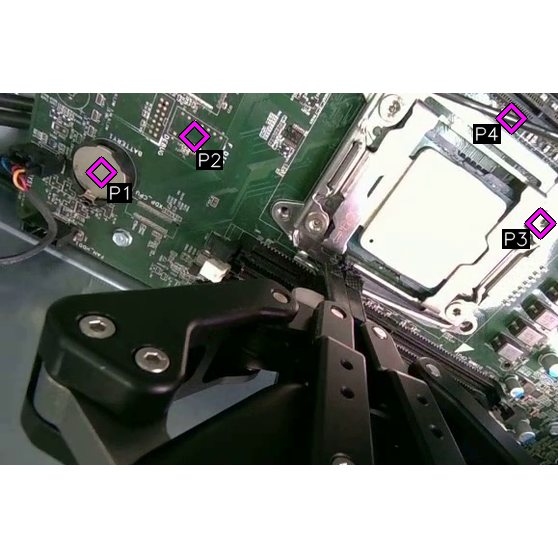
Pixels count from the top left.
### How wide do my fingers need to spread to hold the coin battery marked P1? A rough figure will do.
1 inch

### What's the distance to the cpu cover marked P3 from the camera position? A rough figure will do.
5 inches

